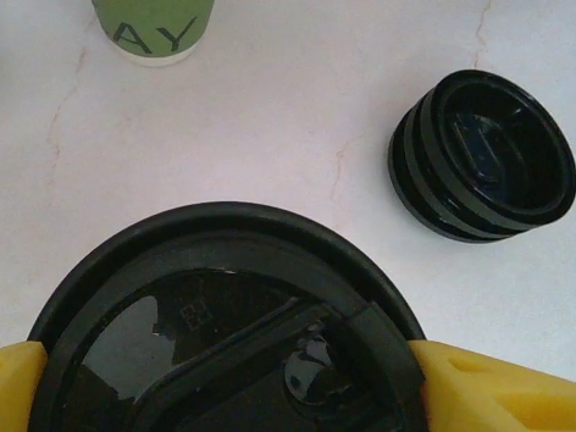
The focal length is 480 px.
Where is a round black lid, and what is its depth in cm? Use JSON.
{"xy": [226, 342], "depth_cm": 8.6}
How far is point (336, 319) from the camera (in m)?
0.085
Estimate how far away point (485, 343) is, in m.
0.261
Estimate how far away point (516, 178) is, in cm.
26.2
